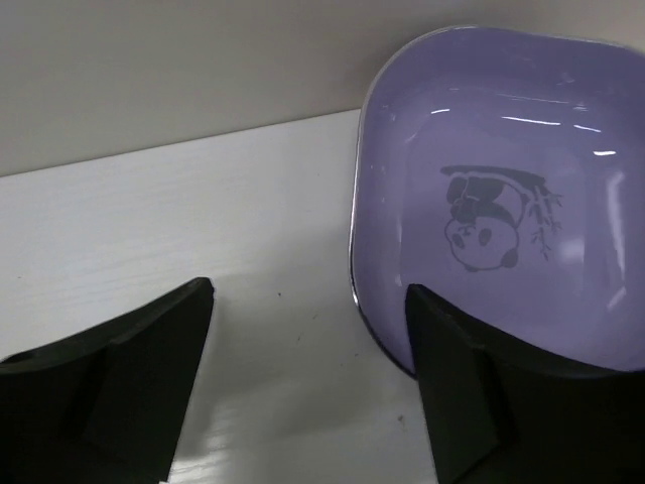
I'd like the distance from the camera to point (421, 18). Around 5.7 inches.
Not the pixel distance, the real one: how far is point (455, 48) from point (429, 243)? Around 3.2 inches.
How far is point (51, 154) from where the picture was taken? Around 6.3 inches.
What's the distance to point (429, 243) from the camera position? Around 6.8 inches.
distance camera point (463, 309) Around 6.6 inches.
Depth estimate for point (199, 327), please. Around 5.4 inches.
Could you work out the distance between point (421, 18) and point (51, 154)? Around 6.1 inches.
